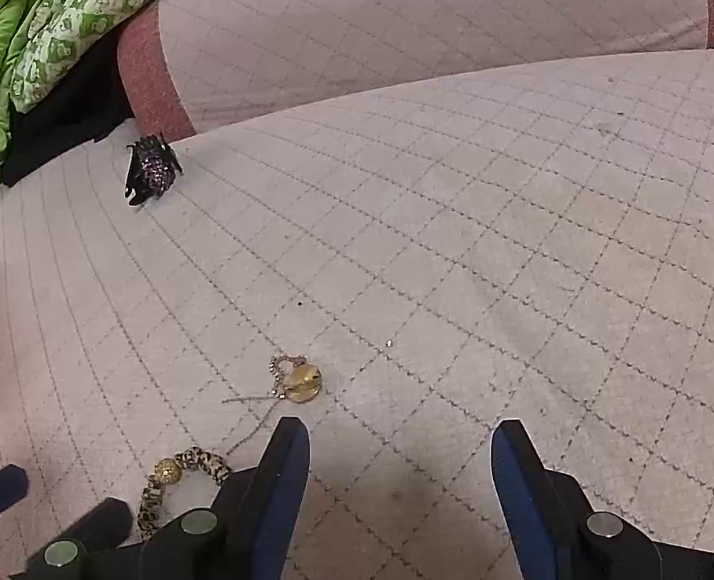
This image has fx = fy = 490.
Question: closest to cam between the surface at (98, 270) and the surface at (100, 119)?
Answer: surface at (98, 270)

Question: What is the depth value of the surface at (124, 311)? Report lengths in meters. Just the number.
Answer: 0.320

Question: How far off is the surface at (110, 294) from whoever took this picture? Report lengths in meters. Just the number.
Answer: 0.340

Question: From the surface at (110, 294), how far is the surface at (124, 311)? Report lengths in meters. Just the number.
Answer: 0.034

